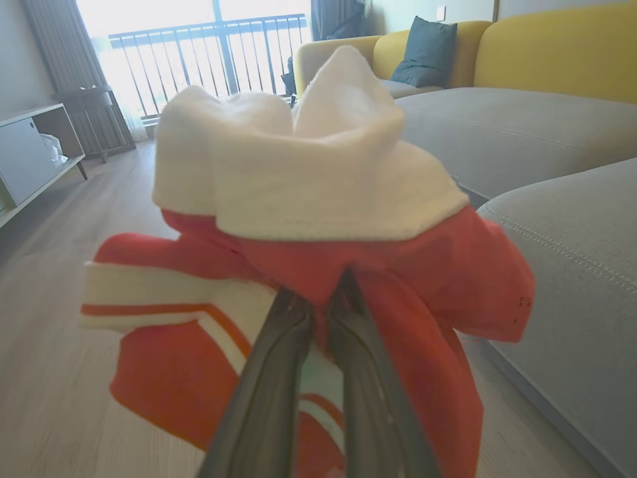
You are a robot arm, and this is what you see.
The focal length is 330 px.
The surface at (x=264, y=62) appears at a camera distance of 366.9cm.
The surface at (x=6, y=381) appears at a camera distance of 80.7cm.
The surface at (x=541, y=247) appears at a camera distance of 45.2cm.
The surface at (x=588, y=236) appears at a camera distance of 41.4cm.
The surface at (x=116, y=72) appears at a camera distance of 314.4cm.
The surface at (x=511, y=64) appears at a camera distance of 147.5cm.
